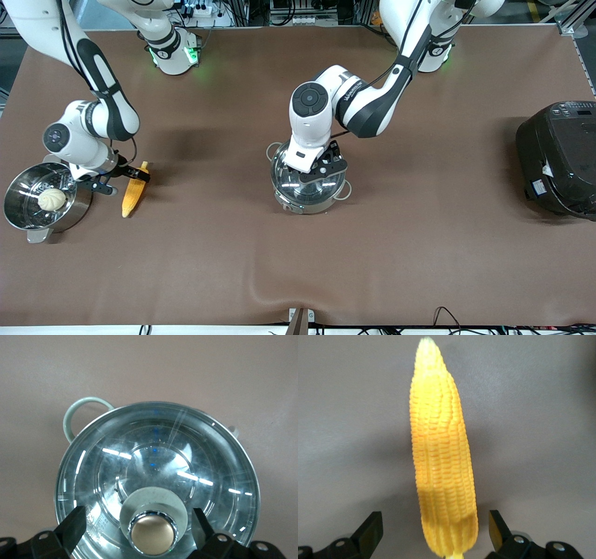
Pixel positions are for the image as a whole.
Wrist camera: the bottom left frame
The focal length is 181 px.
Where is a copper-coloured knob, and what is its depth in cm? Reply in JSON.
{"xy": [154, 533], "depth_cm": 15.0}
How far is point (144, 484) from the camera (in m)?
0.304
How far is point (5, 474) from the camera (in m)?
0.360
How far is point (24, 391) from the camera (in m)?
0.338
